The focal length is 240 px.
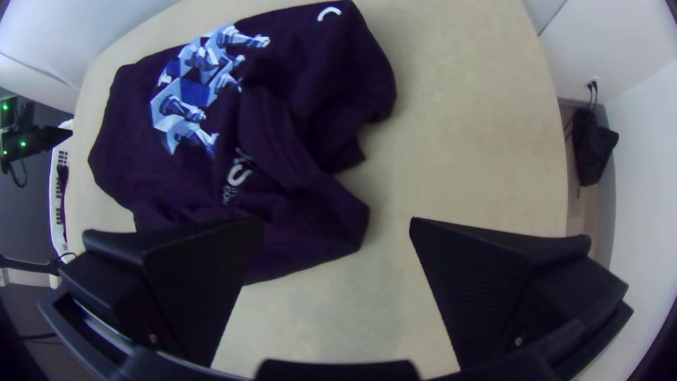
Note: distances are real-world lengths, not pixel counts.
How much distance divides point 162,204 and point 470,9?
1.570 feet

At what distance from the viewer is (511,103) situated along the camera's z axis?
0.22m

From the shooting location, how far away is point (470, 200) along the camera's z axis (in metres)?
0.22

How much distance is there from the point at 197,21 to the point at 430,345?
1.948ft

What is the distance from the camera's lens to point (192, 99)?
0.26 m

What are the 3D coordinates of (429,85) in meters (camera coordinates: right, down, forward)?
(0.098, -0.083, 0.242)

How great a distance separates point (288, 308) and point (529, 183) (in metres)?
0.30

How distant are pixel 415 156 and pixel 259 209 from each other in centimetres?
15.6

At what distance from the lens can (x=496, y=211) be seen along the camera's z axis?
21.1 centimetres

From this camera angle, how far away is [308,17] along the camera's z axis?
0.23 metres

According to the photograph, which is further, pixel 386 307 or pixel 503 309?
pixel 386 307

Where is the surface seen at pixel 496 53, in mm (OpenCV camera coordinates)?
(195, -135, 232)

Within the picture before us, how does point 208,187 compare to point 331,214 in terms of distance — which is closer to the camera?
point 331,214

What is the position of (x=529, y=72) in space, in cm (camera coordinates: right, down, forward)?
(24.3, -11.4, 22.1)

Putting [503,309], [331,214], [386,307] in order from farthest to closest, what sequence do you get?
[386,307], [331,214], [503,309]

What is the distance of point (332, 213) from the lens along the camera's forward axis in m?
0.19

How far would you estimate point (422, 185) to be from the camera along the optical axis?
0.23 m

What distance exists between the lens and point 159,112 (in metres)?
0.25

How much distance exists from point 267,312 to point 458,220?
0.774 feet

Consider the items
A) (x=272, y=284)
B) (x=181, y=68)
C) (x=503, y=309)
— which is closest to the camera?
(x=503, y=309)

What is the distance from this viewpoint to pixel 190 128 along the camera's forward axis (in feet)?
0.82

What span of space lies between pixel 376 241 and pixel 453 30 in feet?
0.87
